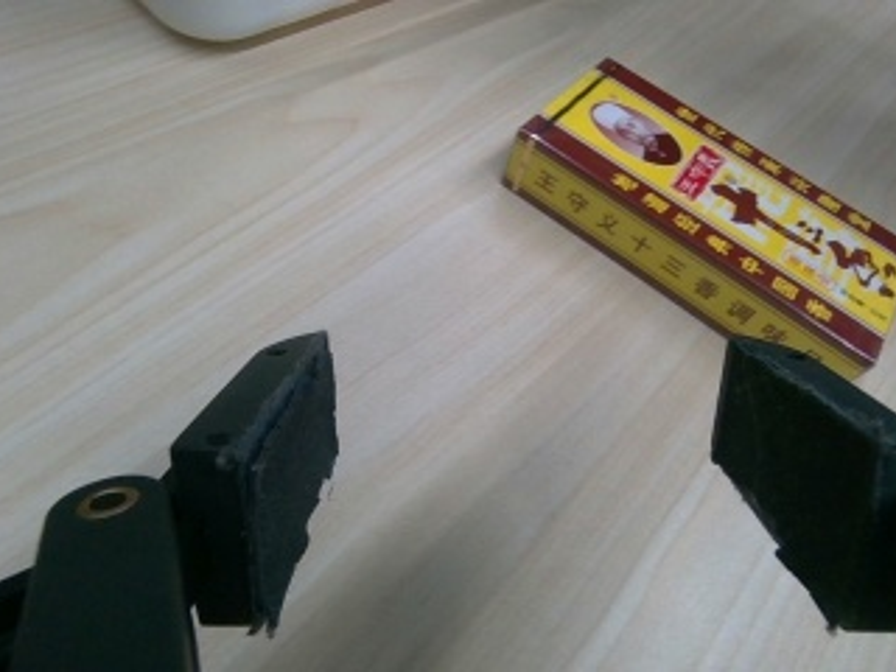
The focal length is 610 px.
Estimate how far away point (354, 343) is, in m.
0.161
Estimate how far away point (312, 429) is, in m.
0.084
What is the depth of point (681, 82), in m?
0.257
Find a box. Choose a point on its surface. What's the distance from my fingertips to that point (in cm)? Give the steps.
Where the fingertips would meet: at (525, 376), depth ≈ 11.4 cm
Box: at (723, 228), depth ≈ 17.9 cm
Forward = object depth - fingertip depth = 17.9 - 11.4 = 6.5 cm
Right of the fingertips ≈ 6.4 cm
Down from the fingertips ≈ -3.9 cm
Distance = sqrt(forward^2 + right^2 + down^2) = sqrt(6.5^2 + 6.4^2 + (-3.9)^2) = 9.9 cm
